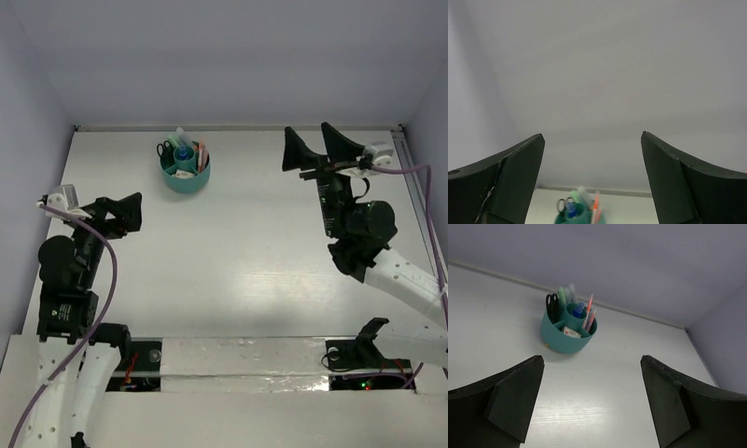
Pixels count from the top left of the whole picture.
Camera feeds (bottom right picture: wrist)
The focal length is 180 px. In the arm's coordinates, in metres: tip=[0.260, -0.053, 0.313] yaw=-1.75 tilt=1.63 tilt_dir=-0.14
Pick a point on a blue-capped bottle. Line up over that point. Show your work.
Blue-capped bottle: pixel (579, 310)
Where the gripper would land: (525, 444)
Gap right in the picture ≈ 0.037 m
Gap up in the picture ≈ 0.290 m
Picture right, in the arm's axes = (cos(yaw), sin(yaw)) = (cos(-1.75), sin(-1.75)) = (-0.178, -0.984)
Picture up, in the arm's axes = (-sin(yaw), cos(yaw)) = (0.984, -0.178)
Move = gap right * picture right + gap up * picture up = 0.037 * (-0.178, -0.984) + 0.290 * (0.984, -0.178) = (0.279, -0.088) m
New position = tip + move = (0.260, -0.053) + (0.279, -0.088) = (0.539, -0.141) m
Length of the move = sqrt(0.279^2 + (-0.088)^2) = 0.293 m
Lined up to begin with (within 0.02 m)? 0.293 >= 0.02, so no
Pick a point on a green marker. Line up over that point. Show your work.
Green marker: pixel (562, 296)
Where the gripper would land: (525, 444)
Gap right in the picture ≈ -0.013 m, after correcting for the viewing angle (in raw pixels, the point is right of the landing spot)
Gap up in the picture ≈ 0.339 m
Picture right, in the arm's axes = (cos(yaw), sin(yaw)) = (cos(-1.75), sin(-1.75)) = (-0.178, -0.984)
Picture up, in the arm's axes = (-sin(yaw), cos(yaw)) = (0.984, -0.178)
Move = gap right * picture right + gap up * picture up = -0.013 * (-0.178, -0.984) + 0.339 * (0.984, -0.178) = (0.336, -0.048) m
New position = tip + move = (0.260, -0.053) + (0.336, -0.048) = (0.596, -0.101) m
Length of the move = sqrt(0.336^2 + (-0.048)^2) = 0.339 m
Lined up to begin with (within 0.02 m)? 0.339 >= 0.02, so no
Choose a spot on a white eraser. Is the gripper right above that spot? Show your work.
White eraser: pixel (571, 333)
Where the gripper would land: (525, 444)
Gap right in the picture ≈ 0.039 m
Gap up in the picture ≈ 0.247 m
Picture right, in the arm's axes = (cos(yaw), sin(yaw)) = (cos(-1.75), sin(-1.75)) = (-0.178, -0.984)
Picture up, in the arm's axes = (-sin(yaw), cos(yaw)) = (0.984, -0.178)
Move = gap right * picture right + gap up * picture up = 0.039 * (-0.178, -0.984) + 0.247 * (0.984, -0.178) = (0.236, -0.082) m
New position = tip + move = (0.260, -0.053) + (0.236, -0.082) = (0.496, -0.135) m
Length of the move = sqrt(0.236^2 + (-0.082)^2) = 0.250 m
Lined up (within 0.02 m)? 0.250 >= 0.02, so no
